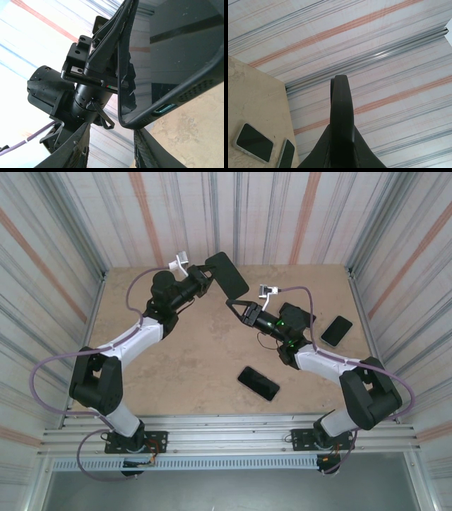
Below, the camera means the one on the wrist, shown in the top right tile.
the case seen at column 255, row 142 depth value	42.2 centimetres.
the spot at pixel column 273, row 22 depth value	40.0 centimetres.
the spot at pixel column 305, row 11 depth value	40.1 centimetres.
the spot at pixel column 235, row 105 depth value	41.5 centimetres.
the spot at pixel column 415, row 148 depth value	63.2 centimetres.
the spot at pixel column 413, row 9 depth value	53.1 centimetres.
